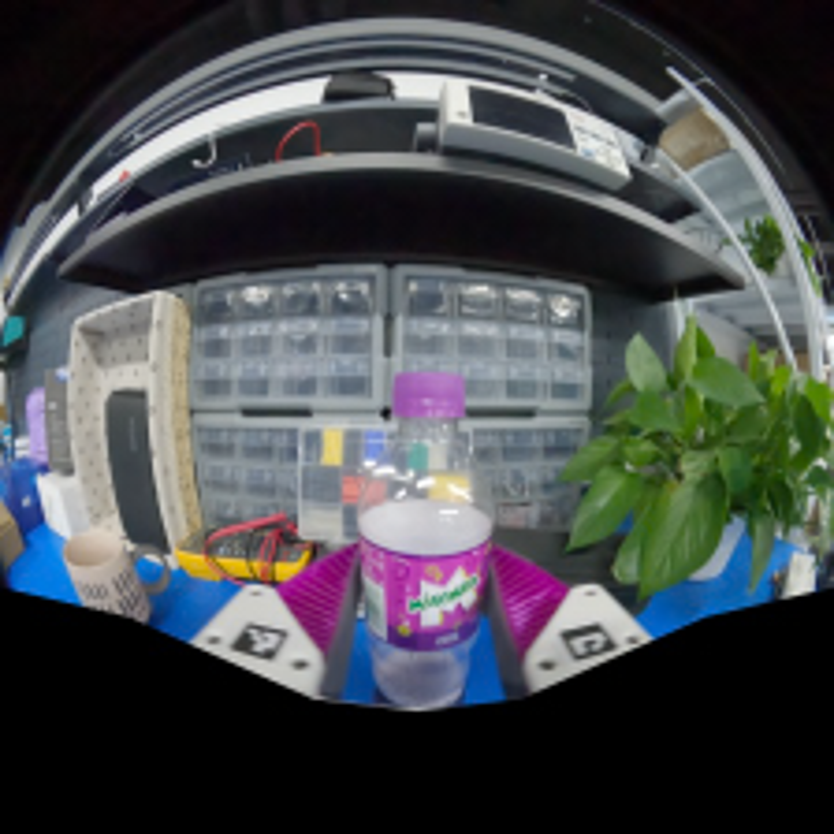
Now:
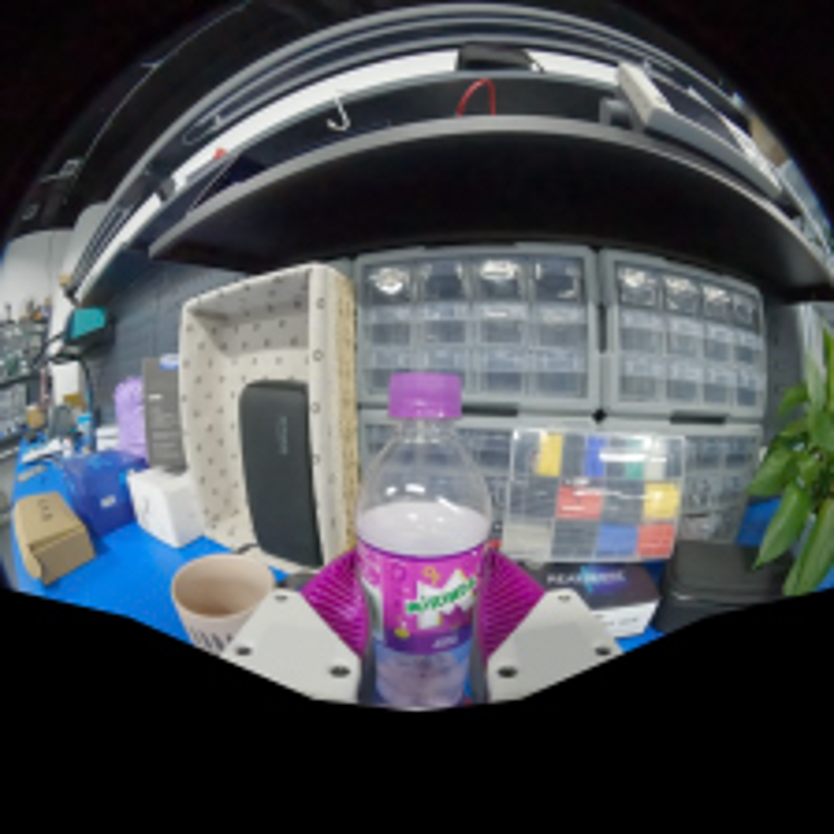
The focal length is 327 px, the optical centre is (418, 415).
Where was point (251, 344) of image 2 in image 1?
[118, 358]
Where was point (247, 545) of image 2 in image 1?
[120, 538]
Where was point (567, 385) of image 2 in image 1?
[355, 387]
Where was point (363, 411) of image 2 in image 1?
[195, 415]
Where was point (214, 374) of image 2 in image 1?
[92, 384]
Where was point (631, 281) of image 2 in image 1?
[422, 291]
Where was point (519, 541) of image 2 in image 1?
[315, 525]
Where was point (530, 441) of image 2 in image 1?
[314, 436]
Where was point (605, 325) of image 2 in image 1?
[391, 333]
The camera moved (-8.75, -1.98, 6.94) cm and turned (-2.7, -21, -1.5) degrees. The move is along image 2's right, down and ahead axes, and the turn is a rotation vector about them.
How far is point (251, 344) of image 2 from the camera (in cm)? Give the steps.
In image 1: (118, 358)
Lens distortion: too large to triangulate
Depth by eye ≈ 40.3 cm
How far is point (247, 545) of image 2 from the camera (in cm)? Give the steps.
In image 1: (120, 538)
Lens distortion: too large to triangulate
Depth by eye ≈ 37.7 cm
